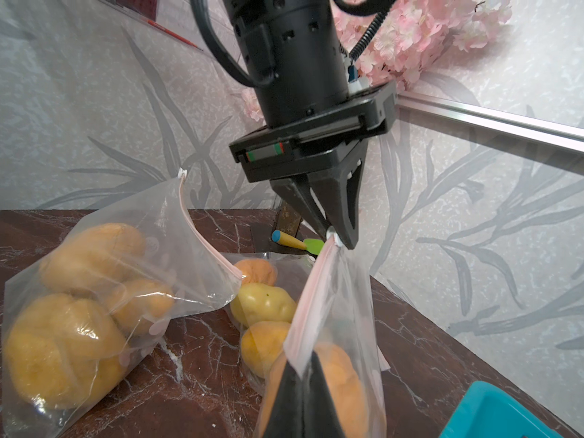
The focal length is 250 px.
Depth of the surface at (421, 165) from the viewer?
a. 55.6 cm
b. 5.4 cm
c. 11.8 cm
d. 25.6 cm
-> a
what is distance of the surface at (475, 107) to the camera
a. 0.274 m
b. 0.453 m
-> b
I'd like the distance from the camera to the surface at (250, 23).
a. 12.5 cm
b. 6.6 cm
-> a
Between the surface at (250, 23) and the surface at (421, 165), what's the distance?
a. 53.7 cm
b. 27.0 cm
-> a
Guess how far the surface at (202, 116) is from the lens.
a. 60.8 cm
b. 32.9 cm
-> a
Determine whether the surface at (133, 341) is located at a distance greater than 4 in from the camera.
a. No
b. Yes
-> b
